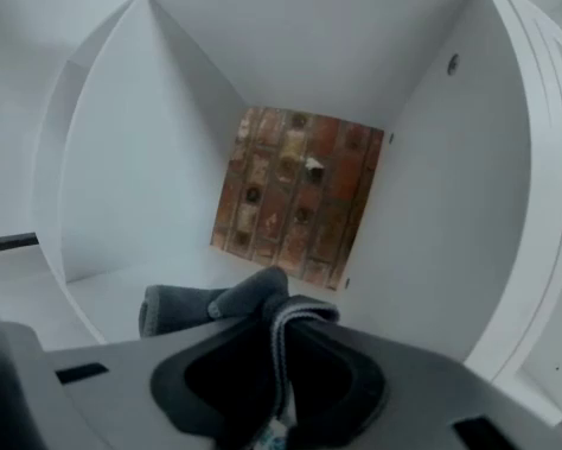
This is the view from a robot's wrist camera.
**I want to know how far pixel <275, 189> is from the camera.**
362 mm.

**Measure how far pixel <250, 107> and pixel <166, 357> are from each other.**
444 mm.

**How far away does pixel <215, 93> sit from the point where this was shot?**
205 mm.

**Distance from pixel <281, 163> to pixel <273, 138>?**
59 mm.

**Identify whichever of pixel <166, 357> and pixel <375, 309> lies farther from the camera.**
Pixel <375, 309>.

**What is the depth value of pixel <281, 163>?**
355 mm.

